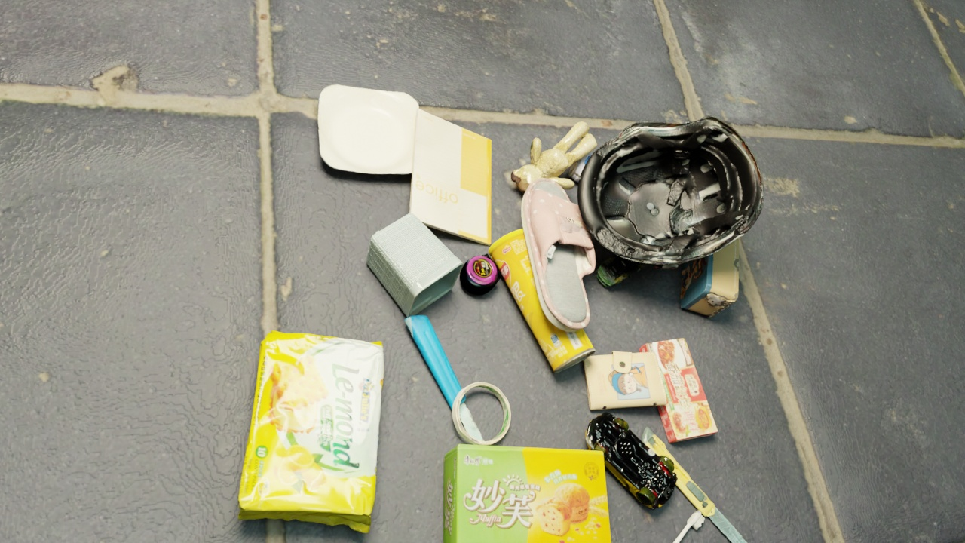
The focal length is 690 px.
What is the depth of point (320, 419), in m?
0.83
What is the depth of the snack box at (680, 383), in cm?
106.0
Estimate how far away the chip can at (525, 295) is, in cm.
103.4
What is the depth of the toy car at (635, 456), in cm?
97.9
